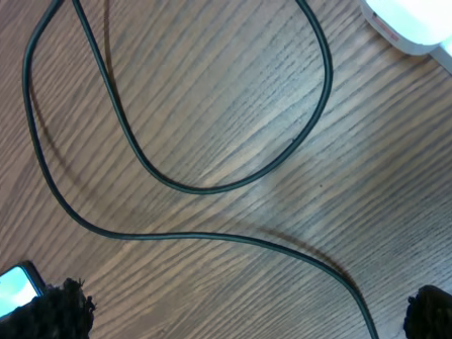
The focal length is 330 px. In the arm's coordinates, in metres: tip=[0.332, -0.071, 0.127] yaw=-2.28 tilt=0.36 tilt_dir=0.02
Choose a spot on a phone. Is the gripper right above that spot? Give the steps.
Phone: at (18, 286)
Spot straight below the gripper: (306, 199)
Offset right in the image ≈ -0.259 m
Offset up in the image ≈ -0.097 m
Image right, in the arm's axes = (cos(yaw), sin(yaw)) = (cos(-2.28), sin(-2.28)) = (-0.651, -0.759)
Image up, in the arm's axes = (-sin(yaw), cos(yaw)) = (0.759, -0.651)
Move = offset right × image right + offset up × image up = -0.259 × (-0.651, -0.759) + (-0.097) × (0.759, -0.651) = (0.095, 0.260) m
Goal = tip + move = (0.332, -0.071) + (0.095, 0.260) = (0.427, 0.189) m
Distance to move = √(0.095² + 0.260²) = 0.277 m
Lined up (within 0.02 m)? 0.277 ≥ 0.02, so no
